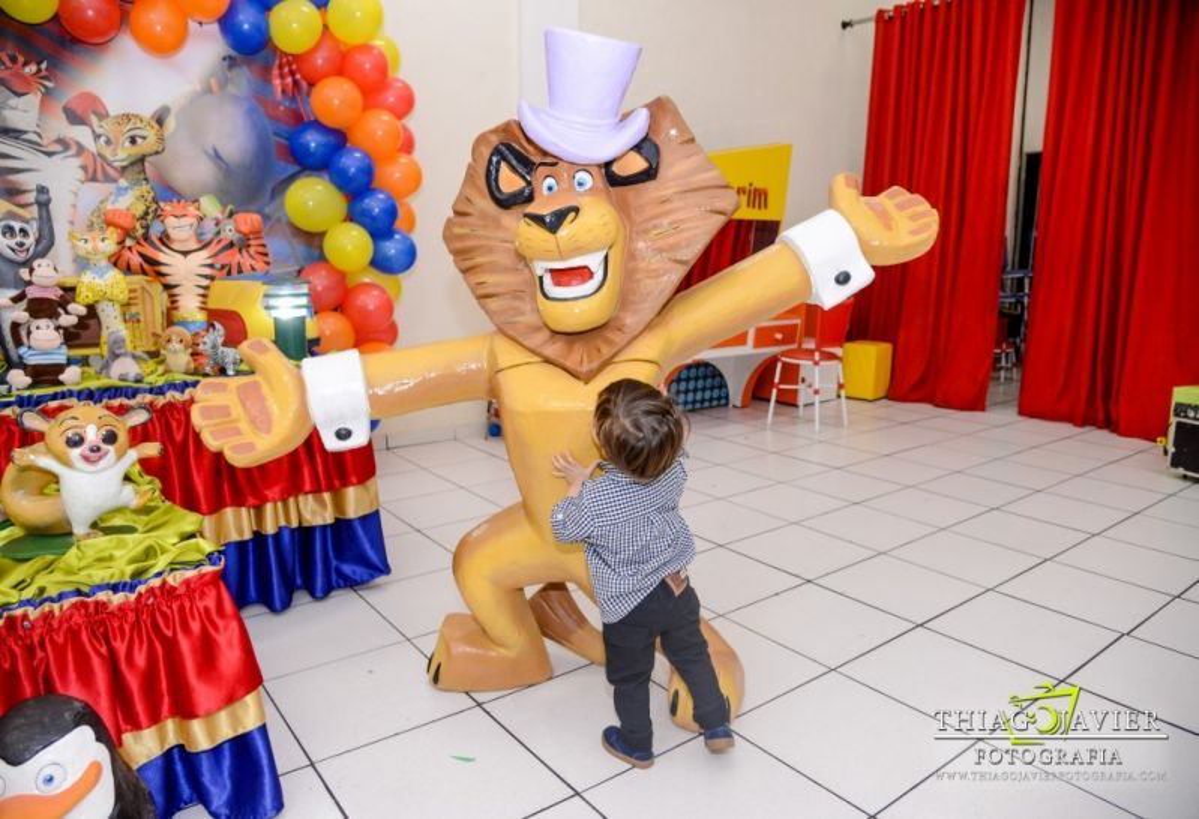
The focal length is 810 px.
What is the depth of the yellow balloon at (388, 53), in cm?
350.8
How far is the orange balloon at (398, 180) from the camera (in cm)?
348.9
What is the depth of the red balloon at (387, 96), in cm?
339.3
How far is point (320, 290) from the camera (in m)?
3.400
